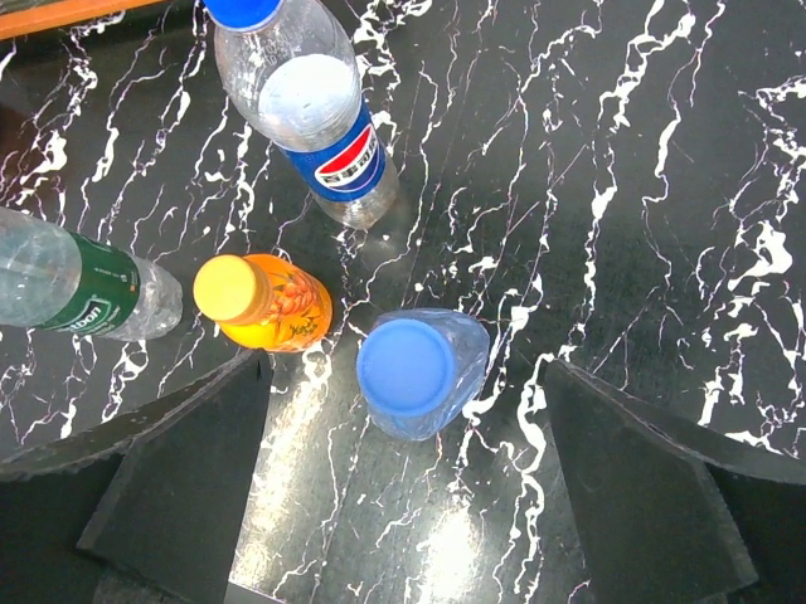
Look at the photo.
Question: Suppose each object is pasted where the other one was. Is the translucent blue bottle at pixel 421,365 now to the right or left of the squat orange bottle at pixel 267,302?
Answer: Left.

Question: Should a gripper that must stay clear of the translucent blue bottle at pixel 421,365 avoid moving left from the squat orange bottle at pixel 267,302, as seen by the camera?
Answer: No.

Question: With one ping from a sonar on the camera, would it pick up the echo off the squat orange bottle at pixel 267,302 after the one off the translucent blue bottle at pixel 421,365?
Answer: Yes.

